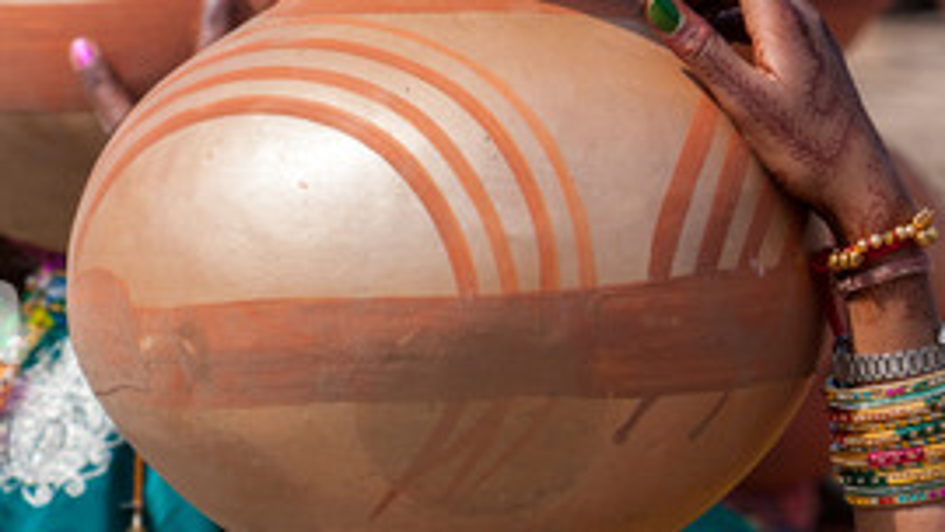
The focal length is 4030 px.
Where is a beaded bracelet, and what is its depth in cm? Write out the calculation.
Location: (880, 243)
Edges: (817, 267), (932, 222)
Size in pixels = √((932 − 817)² + (267 − 222)²) = 123 px
True size ≈ 5.8 cm
Distance from the camera = focal length × true size / size in pixels = 4030 × 5.8 / 123 = 190.0 cm
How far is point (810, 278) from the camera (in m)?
1.898
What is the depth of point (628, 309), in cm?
182.3
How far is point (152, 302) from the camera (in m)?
1.847
